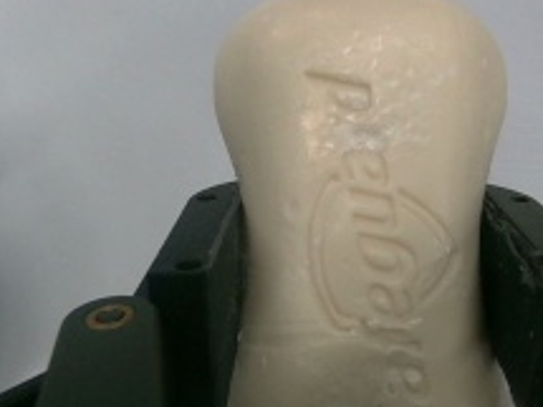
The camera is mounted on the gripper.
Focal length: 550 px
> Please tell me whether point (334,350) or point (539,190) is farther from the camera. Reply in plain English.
Of point (334,350) and point (539,190), the more remote from the camera is point (539,190).
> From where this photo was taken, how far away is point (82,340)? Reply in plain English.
In this image, the depth of point (82,340) is roughly 0.066 meters.
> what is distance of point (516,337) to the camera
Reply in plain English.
The range from the camera to point (516,337) is 0.072 meters.
